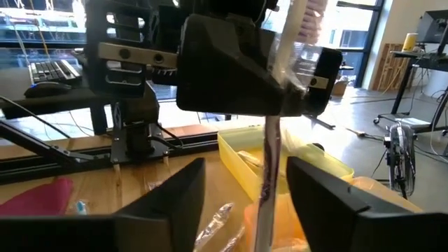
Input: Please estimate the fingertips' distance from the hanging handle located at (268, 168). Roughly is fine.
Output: About 1cm.
